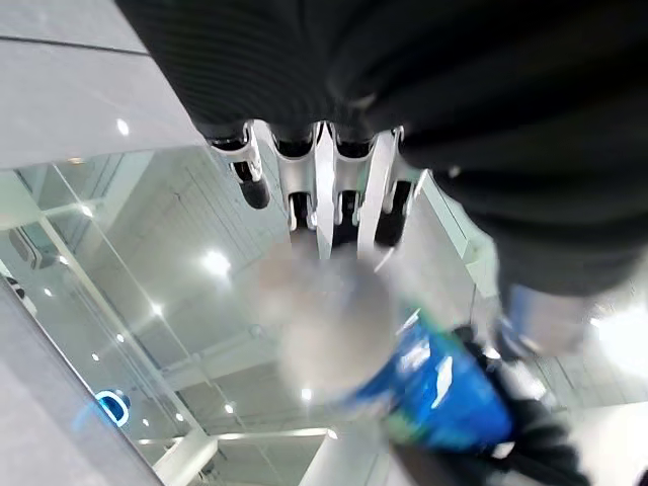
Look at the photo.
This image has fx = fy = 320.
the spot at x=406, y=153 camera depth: 81 millimetres.
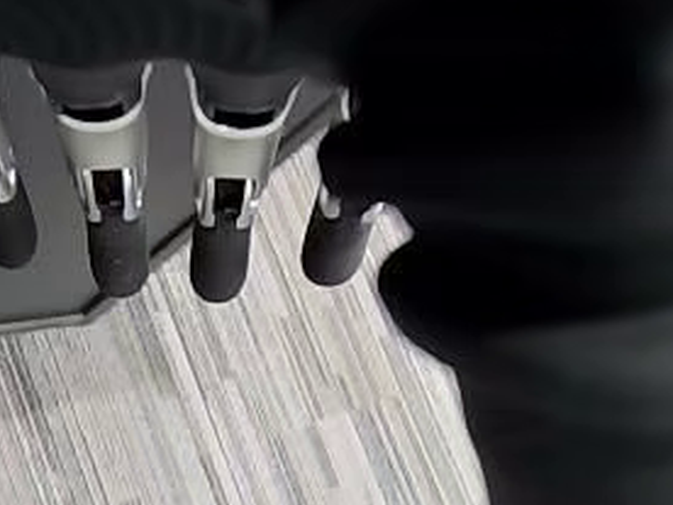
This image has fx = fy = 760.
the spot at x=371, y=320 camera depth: 1171 millimetres.
